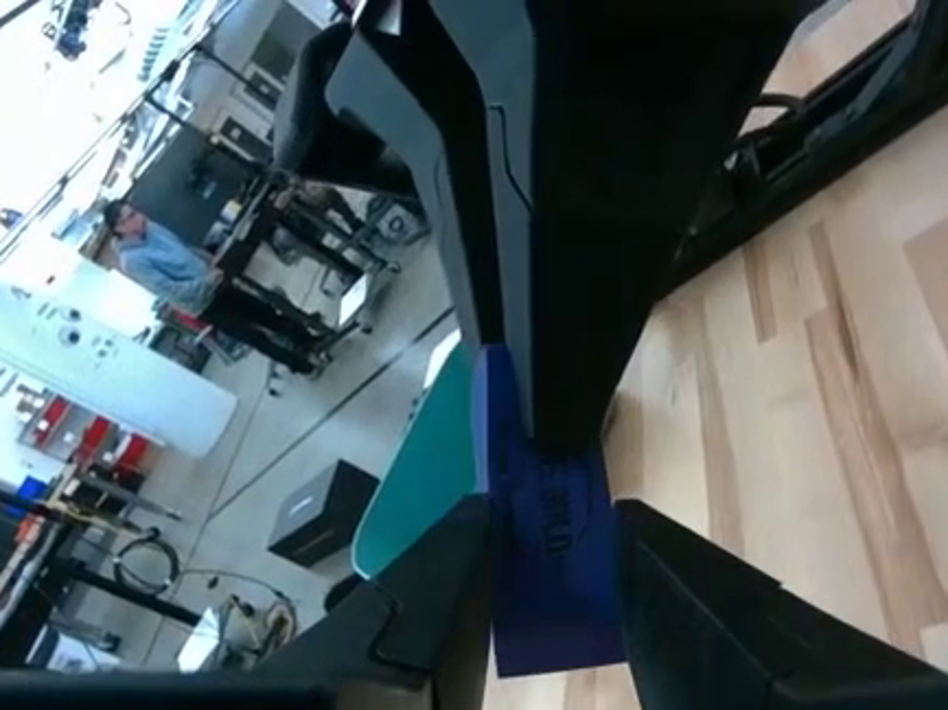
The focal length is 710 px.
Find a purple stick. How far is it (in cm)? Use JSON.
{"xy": [552, 575], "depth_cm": 10.3}
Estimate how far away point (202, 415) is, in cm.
472.8
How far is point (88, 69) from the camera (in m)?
4.275
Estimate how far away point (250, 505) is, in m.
4.257
